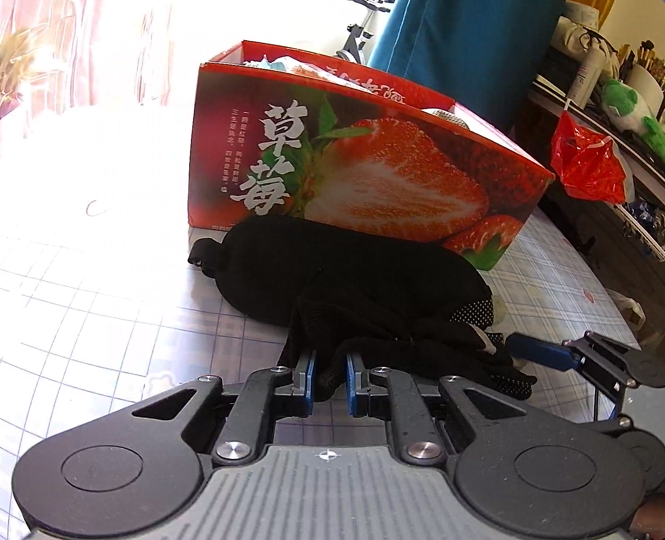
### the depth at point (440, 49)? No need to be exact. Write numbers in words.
Forty-four centimetres.

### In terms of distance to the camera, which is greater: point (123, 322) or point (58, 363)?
Point (123, 322).

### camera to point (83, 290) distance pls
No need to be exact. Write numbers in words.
Seventeen centimetres.

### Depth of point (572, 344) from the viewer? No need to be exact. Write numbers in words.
Eighteen centimetres.

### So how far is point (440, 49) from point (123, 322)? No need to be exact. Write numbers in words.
Fifty-eight centimetres.

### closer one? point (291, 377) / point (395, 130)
Point (291, 377).

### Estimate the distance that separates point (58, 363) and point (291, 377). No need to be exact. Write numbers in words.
Fourteen centimetres.

